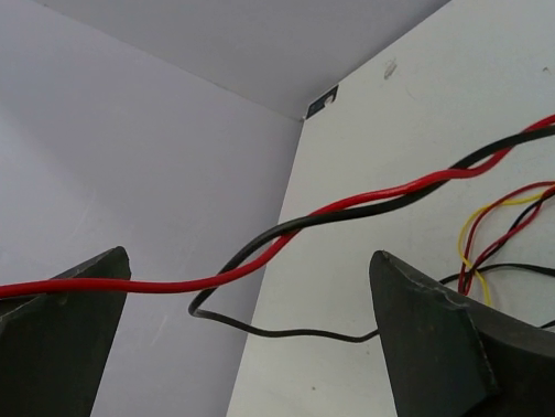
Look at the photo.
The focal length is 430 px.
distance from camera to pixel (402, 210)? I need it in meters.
0.48

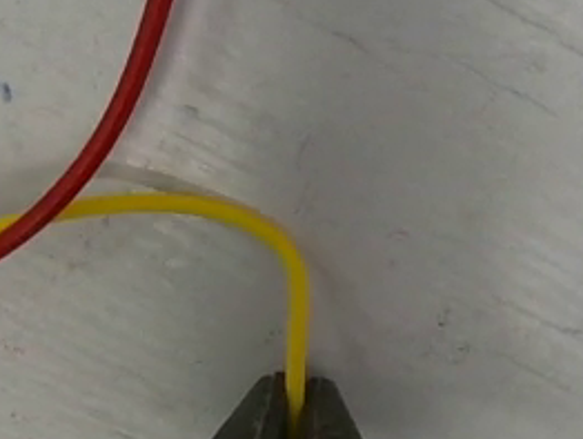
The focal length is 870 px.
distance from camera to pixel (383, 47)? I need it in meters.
0.12

